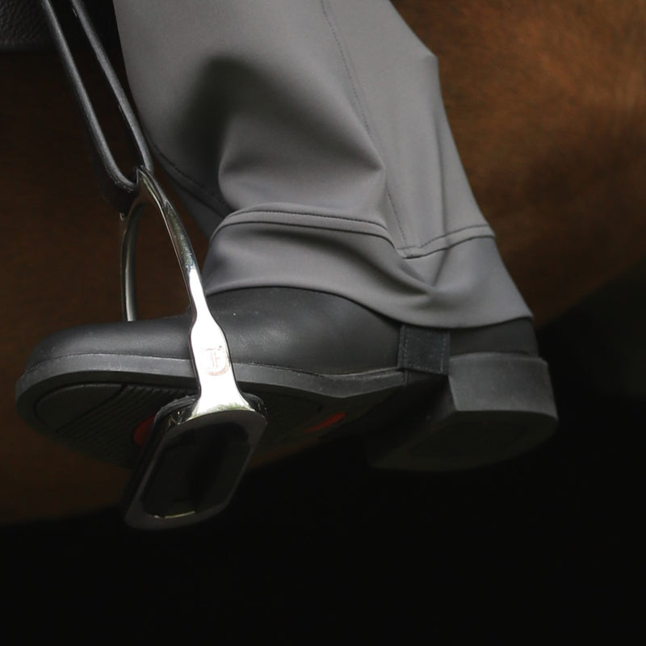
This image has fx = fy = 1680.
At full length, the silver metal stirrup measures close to 0.156 m.
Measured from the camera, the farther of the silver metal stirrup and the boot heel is the boot heel.
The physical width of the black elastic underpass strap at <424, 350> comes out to 0.025 m.
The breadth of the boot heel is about 0.056 m.
